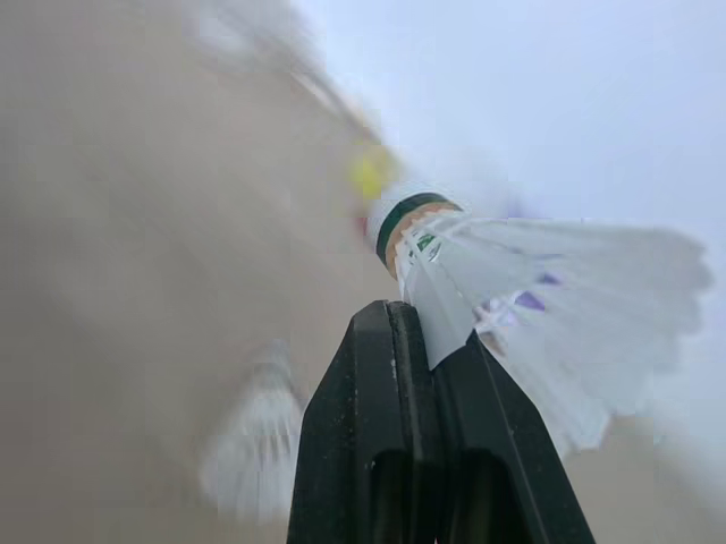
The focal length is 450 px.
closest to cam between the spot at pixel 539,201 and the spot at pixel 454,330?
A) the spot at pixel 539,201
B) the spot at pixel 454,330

B)

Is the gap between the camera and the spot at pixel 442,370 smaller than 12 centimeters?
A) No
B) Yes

B)

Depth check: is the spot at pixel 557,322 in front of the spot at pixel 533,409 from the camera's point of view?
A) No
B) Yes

A)

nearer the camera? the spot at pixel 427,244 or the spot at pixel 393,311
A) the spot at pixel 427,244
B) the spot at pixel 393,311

B)

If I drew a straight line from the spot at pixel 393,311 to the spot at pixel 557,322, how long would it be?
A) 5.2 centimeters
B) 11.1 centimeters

A)

